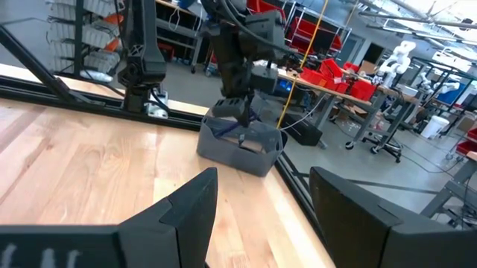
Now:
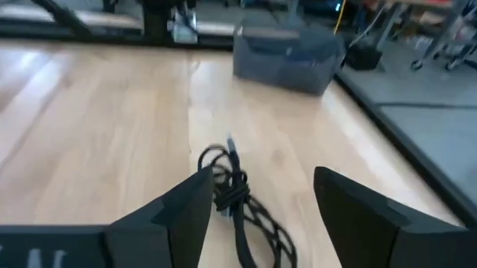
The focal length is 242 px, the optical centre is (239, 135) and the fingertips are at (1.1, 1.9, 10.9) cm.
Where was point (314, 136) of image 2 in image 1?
[252, 210]
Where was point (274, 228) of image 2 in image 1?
out of view
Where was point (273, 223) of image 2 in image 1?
out of view
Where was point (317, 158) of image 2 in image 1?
[252, 229]
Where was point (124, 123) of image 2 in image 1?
[98, 186]
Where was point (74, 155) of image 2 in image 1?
[52, 213]
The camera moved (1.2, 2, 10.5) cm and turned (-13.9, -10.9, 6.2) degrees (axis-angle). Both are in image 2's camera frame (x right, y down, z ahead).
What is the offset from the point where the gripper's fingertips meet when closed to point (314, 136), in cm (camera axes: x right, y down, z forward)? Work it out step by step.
Match in image 1: (252, 210)
Lens distortion: small
Corrected for the turn = (252, 210) rotated by (13.9, 10.9, -6.2) degrees = (303, 146)
Parallax in x = 303 − 314 = -11 px
Pixels from centre = 303 − 239 = 64 px
Depth = (focal length × move right − pixels from centre × move ahead) ÷ parallax = (242 × 1.2 − 64 × 10.5) ÷ (-11) = (290.4 − 672) ÷ (-11) = -381.6 ÷ (-11) = 34.7 cm
Right of the camera = (x − centre x) × depth ÷ focal length = (314 − 239) × 34.7 ÷ 242 = 10.8 cm
Down from the camera = (y − centre y) × depth ÷ focal length = (136 − 135) × 34.7 ÷ 242 = 0.1 cm
From the fingertips = (right, down, depth) − fingertips = (10.8, 0.1, 34.7) − (1.1, 1.9, 10.9) = (9.7, -1.8, 23.8) cm
If I closed now, would that point be between the fingertips? no
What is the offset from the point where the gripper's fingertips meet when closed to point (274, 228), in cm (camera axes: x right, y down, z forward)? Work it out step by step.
Match in image 1: out of view, so can't triangulate
Depth by eye ≈ 21.7 cm
Right of the camera ≈ 3.2 cm
Down from the camera ≈ 8.5 cm
From the fingertips = (right, down, depth) − fingertips = (3.2, 8.5, 21.7) − (1.1, 1.9, 10.9) = (2.1, 6.6, 10.8) cm
If I closed now, would that point be between the fingertips? no
